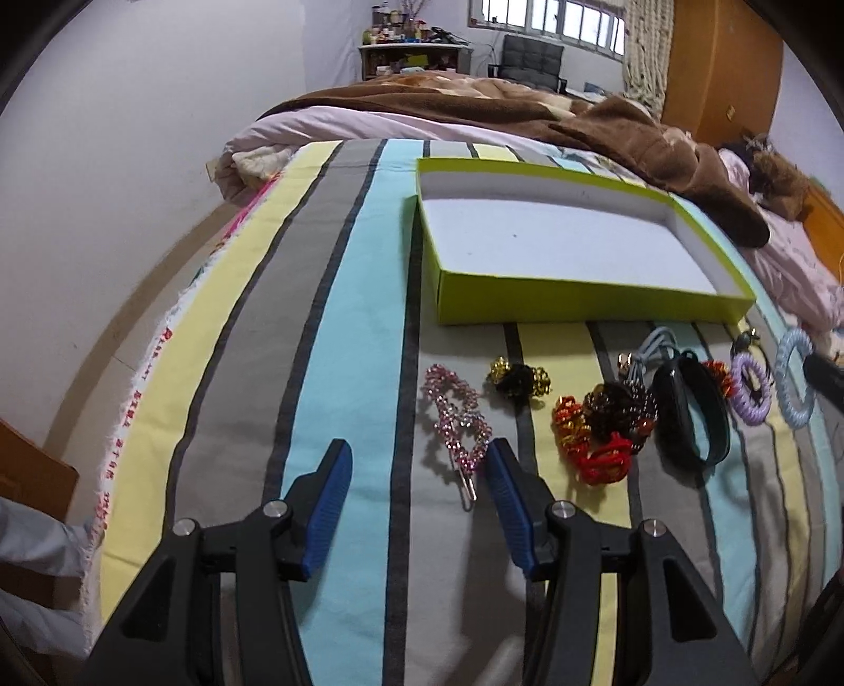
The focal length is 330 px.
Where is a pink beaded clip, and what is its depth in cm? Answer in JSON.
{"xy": [455, 420], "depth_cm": 13.3}
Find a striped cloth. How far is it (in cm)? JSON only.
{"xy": [309, 336], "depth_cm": 15.6}
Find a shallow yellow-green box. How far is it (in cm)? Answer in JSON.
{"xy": [523, 241], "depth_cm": 20.5}
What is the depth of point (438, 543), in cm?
10.5
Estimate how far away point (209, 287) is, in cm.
17.6
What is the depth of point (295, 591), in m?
0.092
